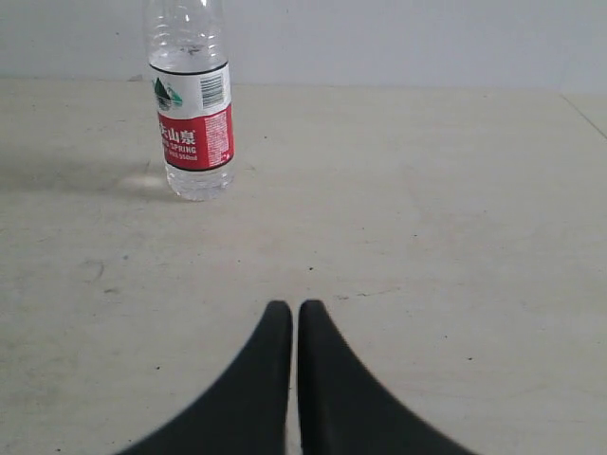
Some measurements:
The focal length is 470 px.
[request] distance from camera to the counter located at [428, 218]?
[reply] 425 millimetres
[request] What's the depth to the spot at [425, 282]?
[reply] 360 millimetres
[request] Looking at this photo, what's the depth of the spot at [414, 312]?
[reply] 337 millimetres
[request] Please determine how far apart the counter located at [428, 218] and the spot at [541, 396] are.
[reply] 177 millimetres
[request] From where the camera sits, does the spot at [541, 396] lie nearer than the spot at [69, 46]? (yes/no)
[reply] yes
